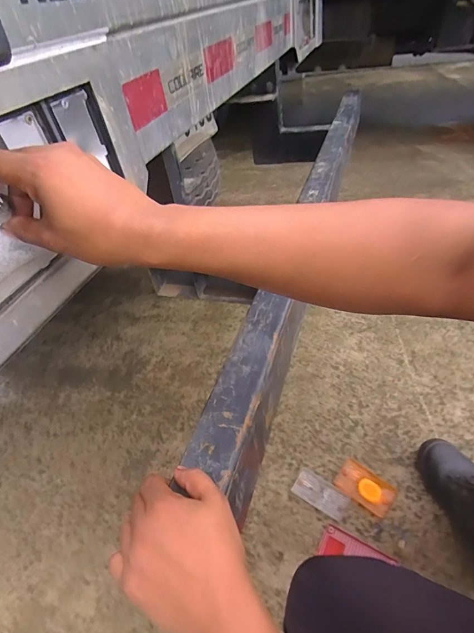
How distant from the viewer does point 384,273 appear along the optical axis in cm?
27.1

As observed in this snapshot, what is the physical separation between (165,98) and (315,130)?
0.74m

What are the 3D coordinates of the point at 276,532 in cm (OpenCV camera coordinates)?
(8.4, 46.7, 76.2)

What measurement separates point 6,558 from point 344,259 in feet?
3.20

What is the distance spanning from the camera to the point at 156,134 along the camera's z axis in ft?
1.59

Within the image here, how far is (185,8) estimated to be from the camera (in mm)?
502

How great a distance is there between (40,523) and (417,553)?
0.83 m

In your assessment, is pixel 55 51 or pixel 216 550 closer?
pixel 216 550

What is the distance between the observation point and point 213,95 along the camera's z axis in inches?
24.65

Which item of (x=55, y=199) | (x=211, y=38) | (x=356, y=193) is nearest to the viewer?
(x=55, y=199)

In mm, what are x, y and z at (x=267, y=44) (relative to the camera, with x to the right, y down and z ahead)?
(74, -656, 876)

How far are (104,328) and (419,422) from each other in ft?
3.44

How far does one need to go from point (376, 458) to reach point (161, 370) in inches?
25.98

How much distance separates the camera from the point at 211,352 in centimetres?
116.6

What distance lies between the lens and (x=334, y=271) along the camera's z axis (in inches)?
10.92

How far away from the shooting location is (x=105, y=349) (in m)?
1.23

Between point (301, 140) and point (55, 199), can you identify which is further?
point (301, 140)

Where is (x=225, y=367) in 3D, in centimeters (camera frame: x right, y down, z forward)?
(-1.6, 6.6, 46.0)

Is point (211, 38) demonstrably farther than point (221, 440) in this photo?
Yes

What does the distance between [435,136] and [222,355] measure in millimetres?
1998

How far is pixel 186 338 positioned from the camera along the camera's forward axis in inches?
48.46

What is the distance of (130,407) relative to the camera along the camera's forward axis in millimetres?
1049

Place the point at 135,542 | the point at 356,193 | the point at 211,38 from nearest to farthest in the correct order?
the point at 135,542 < the point at 211,38 < the point at 356,193
